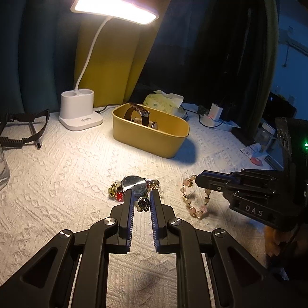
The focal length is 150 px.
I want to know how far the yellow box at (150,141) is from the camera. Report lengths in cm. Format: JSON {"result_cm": 28.0}
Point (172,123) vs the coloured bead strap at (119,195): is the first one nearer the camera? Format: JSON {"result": false}
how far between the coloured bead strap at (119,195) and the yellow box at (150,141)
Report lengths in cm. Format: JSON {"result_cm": 12.8}
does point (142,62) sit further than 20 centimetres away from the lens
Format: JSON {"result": true}
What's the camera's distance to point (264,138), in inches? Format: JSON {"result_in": 18.2}
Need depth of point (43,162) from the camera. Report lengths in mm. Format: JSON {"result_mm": 190}
